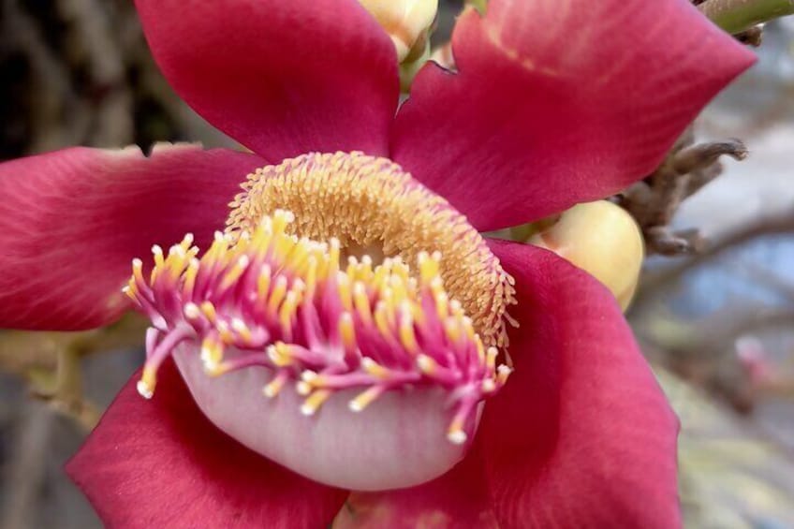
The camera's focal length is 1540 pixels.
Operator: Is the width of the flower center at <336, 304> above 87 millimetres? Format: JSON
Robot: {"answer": false}
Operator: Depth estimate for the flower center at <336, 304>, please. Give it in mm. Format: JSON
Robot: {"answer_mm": 161}
